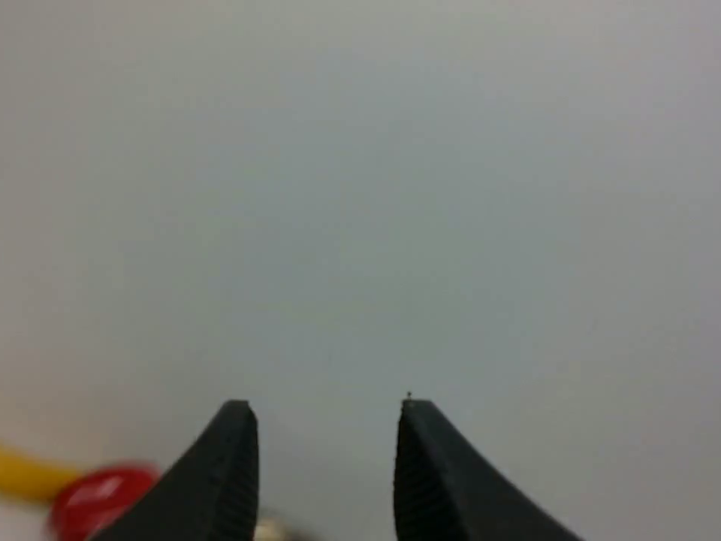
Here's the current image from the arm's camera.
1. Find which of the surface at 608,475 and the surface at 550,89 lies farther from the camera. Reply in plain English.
The surface at 608,475 is the more distant one.
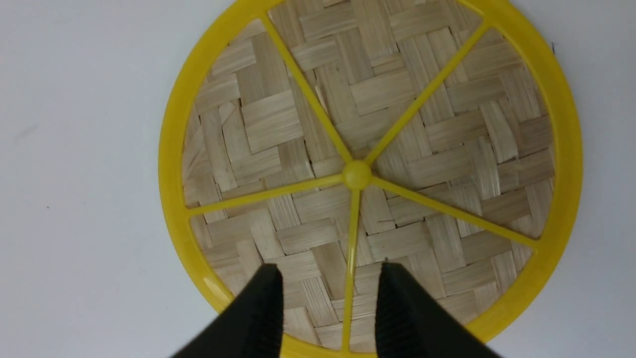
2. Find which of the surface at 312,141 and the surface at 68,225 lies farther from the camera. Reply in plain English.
The surface at 68,225 is the more distant one.
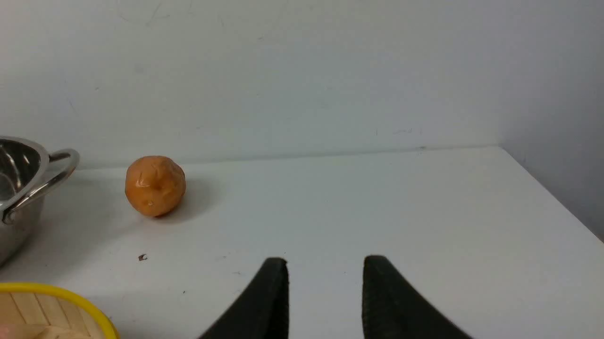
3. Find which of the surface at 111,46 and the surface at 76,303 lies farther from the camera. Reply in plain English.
The surface at 111,46 is the more distant one.
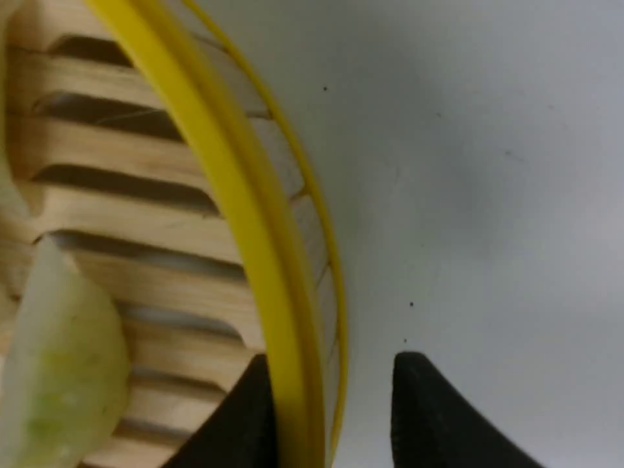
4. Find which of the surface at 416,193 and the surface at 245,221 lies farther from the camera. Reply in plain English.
The surface at 416,193 is the more distant one.
